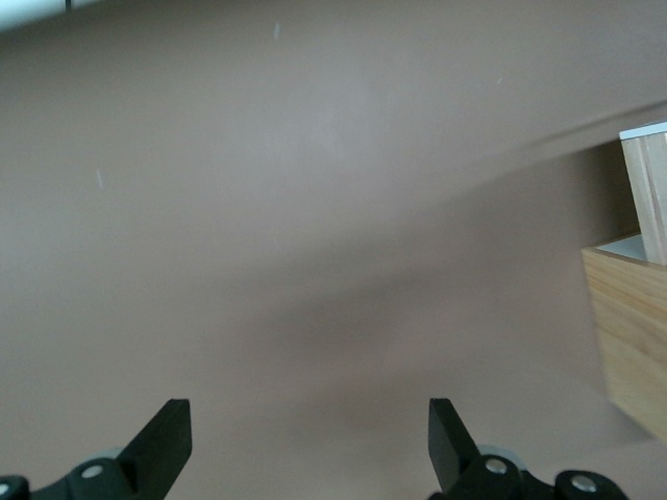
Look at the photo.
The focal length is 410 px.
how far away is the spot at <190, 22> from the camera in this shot Maybe 52.1 cm.
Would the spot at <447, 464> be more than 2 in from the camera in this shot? yes
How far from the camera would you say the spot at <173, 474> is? It's 13.4 cm away.
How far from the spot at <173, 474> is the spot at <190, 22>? The distance is about 55.6 cm.
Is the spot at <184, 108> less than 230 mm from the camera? no
